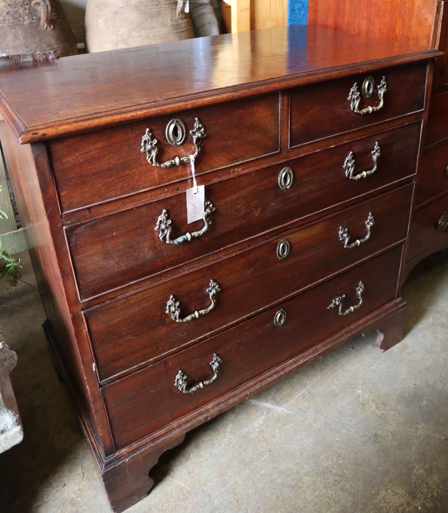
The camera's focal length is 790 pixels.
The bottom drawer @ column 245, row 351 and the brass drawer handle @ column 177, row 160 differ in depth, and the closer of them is the brass drawer handle.
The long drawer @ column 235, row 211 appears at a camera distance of 1.57 m.
